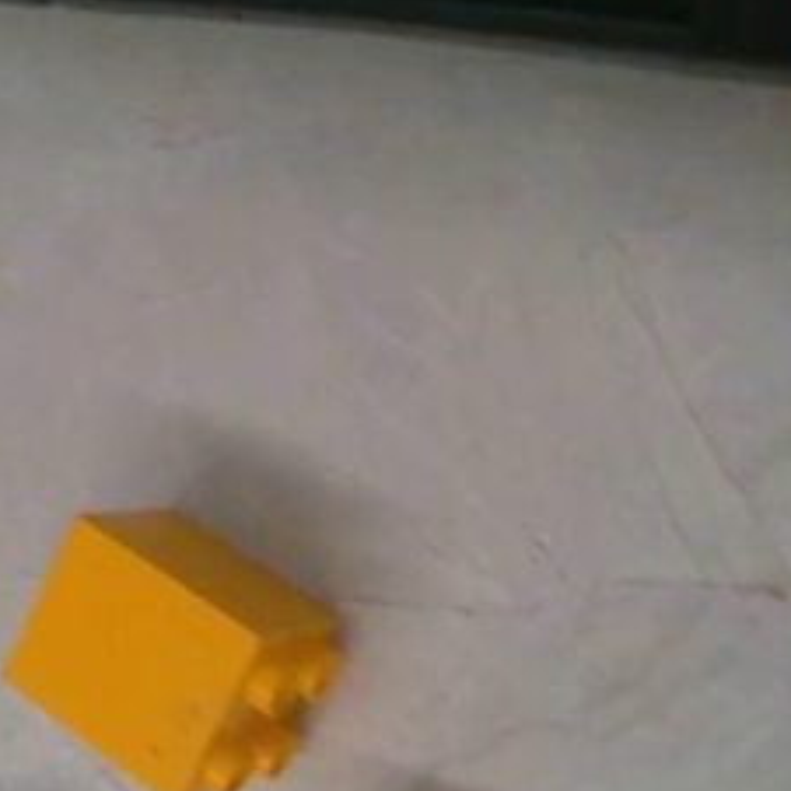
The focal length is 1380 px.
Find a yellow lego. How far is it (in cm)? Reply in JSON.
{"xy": [169, 649], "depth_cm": 21.3}
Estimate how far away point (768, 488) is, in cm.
20.1
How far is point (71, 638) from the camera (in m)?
0.221
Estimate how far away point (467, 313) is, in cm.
22.2
